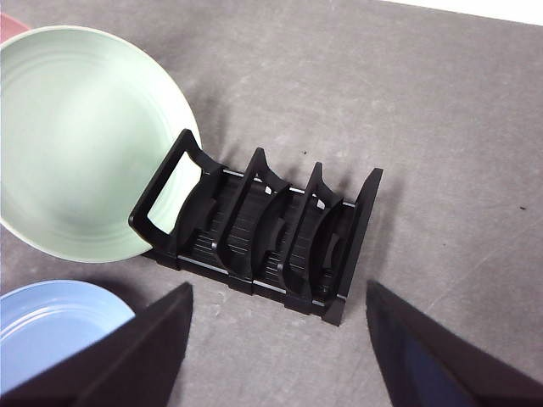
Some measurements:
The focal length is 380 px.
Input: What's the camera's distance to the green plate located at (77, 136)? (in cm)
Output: 34.0 centimeters.
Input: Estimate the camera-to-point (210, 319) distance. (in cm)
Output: 34.7 centimeters.
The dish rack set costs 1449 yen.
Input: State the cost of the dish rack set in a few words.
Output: 1449 yen
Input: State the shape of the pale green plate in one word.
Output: Round
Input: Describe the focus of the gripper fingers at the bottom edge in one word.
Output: Blurry
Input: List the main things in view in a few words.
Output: Black rack, green plate, blue plate, pink item, gripper fingers
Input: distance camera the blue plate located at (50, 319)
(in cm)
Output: 34.4 centimeters.
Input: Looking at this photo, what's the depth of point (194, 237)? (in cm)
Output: 36.8 centimeters.
